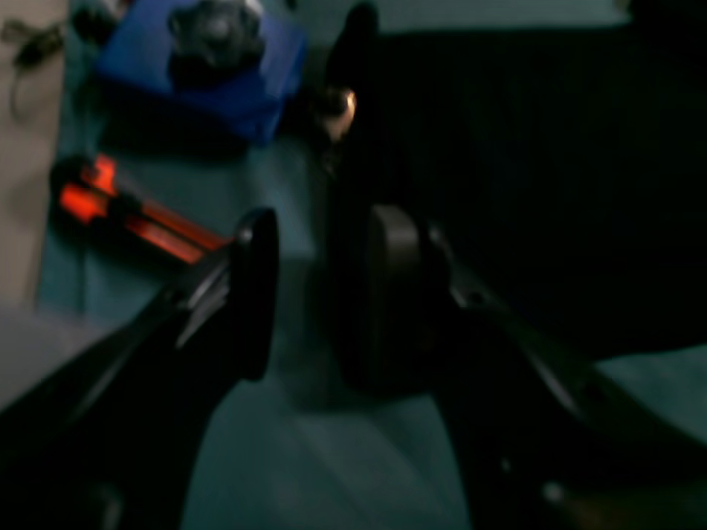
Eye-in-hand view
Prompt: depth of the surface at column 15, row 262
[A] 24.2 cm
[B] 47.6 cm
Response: [A]

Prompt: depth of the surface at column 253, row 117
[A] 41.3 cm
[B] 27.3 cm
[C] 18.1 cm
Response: [B]

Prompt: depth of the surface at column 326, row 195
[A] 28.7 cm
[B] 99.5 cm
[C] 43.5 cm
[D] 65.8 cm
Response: [A]

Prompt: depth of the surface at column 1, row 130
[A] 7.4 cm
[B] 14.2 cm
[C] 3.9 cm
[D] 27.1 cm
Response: [D]

